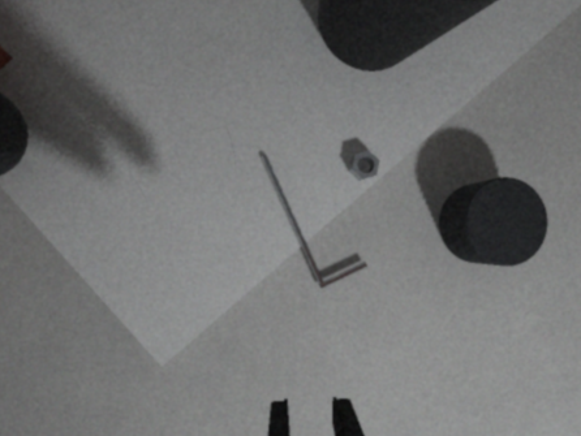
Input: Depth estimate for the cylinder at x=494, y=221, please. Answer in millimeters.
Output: ~195mm
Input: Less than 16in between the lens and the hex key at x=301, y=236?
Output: Yes
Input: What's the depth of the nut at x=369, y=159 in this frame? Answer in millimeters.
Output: ~208mm
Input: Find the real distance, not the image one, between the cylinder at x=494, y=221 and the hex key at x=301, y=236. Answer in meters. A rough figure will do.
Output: ~0.09m
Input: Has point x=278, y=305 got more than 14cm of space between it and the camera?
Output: Yes
